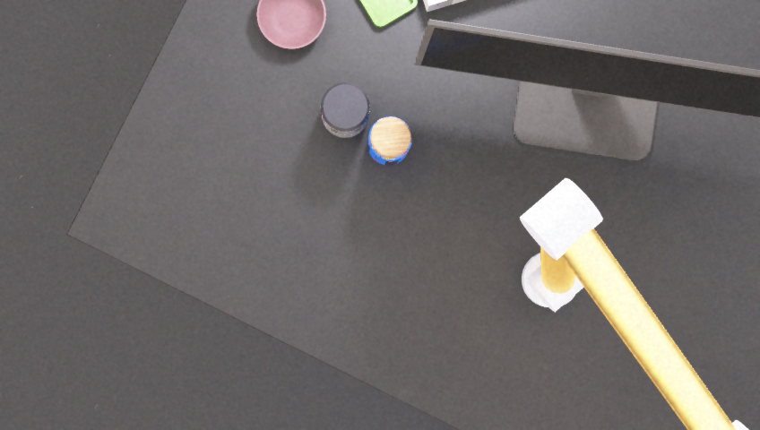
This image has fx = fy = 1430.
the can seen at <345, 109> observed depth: 2.13 m
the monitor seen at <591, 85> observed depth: 2.08 m
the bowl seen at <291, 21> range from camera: 2.24 m
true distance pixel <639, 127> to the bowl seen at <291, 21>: 0.57 m
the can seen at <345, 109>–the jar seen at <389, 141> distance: 0.08 m
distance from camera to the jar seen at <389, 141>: 2.11 m
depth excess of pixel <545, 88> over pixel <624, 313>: 0.52 m
